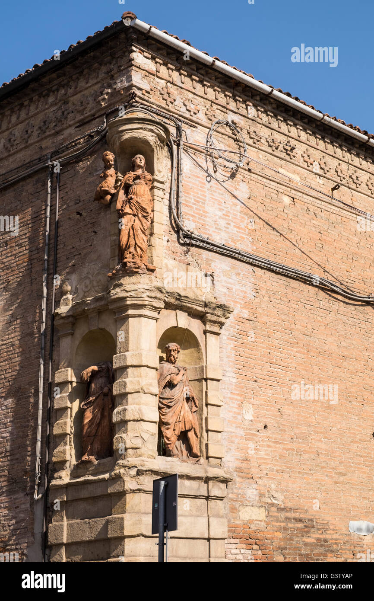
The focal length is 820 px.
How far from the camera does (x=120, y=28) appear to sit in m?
13.5

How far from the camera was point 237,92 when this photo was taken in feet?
49.9

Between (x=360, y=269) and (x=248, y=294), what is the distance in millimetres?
3442

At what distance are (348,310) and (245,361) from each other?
3271 mm

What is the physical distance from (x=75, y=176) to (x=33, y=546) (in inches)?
239

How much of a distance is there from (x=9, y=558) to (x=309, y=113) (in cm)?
972

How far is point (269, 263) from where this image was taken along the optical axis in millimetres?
14609

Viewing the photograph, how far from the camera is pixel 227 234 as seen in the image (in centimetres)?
1420

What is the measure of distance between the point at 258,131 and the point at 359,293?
375 cm

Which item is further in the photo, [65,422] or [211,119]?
[211,119]

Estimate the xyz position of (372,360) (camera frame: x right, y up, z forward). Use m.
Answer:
(3.60, -1.16, 15.96)

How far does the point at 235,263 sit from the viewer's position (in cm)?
1411

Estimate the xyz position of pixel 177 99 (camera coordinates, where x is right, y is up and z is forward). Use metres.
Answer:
(-0.16, 3.49, 14.26)

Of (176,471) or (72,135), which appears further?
(72,135)

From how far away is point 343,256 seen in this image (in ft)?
53.2

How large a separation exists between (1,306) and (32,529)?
402 cm

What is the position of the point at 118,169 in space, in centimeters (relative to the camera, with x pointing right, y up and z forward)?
(-112, 212, 1329)

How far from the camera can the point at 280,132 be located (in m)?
15.8

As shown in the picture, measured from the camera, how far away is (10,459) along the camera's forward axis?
13.4 metres

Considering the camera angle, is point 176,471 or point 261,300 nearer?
point 176,471

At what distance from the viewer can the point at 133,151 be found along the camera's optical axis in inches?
526
